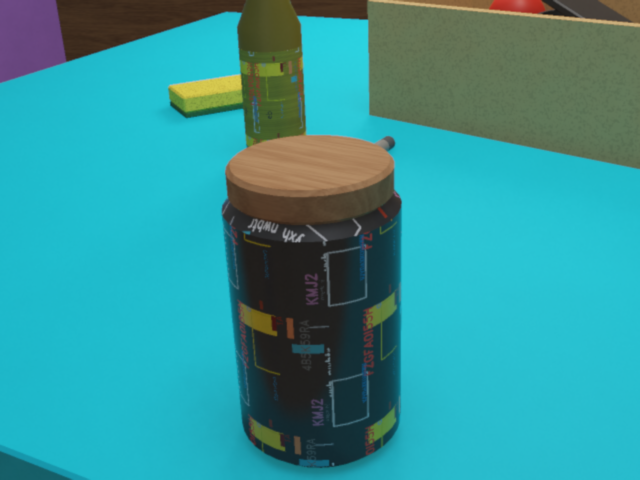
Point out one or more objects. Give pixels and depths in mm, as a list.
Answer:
- jar (315, 296): 333 mm

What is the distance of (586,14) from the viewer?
741mm

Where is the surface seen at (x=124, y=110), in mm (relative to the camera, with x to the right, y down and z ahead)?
(-223, -148, 932)

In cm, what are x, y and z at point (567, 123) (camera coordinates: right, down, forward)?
(22.2, -10.5, 73.4)

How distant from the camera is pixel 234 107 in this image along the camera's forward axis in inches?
35.97

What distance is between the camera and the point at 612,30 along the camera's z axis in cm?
67.8

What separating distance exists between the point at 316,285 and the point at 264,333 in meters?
0.035

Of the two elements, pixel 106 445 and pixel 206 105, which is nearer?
pixel 106 445

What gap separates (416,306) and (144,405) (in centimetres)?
17.8

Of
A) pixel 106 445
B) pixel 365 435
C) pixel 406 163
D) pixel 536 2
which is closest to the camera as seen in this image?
pixel 365 435

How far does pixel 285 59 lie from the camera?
0.709 metres

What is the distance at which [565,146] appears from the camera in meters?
0.743

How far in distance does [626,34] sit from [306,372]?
471 millimetres

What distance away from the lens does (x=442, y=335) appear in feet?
1.566

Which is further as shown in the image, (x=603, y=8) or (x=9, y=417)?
(x=603, y=8)

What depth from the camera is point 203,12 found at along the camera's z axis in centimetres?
439.8

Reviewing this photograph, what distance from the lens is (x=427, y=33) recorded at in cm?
79.6

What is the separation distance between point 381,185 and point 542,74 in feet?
1.495
